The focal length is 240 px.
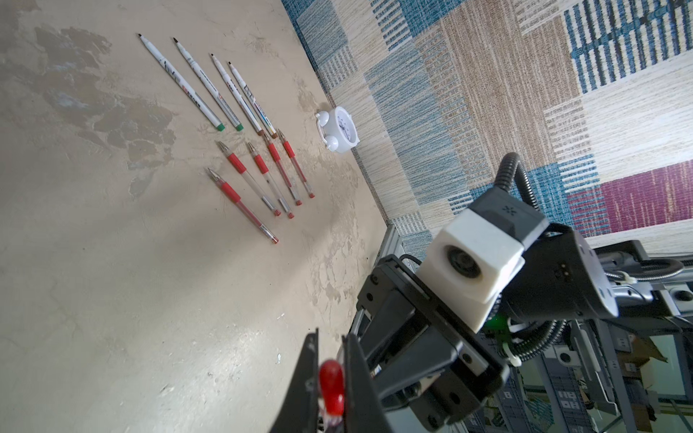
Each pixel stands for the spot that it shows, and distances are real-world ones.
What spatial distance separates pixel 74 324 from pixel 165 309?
6.4 centimetres

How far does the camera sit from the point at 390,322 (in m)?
0.157

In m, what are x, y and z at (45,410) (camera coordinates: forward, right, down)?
(0.173, -0.205, 0.135)

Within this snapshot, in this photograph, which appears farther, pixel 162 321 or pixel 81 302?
pixel 162 321

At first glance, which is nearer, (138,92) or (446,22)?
(138,92)

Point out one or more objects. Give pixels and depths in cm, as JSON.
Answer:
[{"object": "cap", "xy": [332, 386], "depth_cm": 6.8}]

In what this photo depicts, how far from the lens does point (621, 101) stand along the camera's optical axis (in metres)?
0.493

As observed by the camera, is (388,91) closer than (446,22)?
No

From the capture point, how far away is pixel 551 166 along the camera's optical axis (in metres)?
0.583

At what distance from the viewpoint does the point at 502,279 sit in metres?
0.120

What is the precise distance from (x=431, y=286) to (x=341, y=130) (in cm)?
51.1

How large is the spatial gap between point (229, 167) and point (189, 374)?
241mm

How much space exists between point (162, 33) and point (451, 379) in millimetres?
480

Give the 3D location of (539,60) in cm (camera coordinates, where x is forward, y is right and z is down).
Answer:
(51.7, 44.1, -29.5)

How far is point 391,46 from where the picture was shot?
61.9 centimetres

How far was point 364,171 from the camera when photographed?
0.776 m

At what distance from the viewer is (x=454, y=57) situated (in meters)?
0.574

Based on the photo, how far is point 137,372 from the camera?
0.217 metres
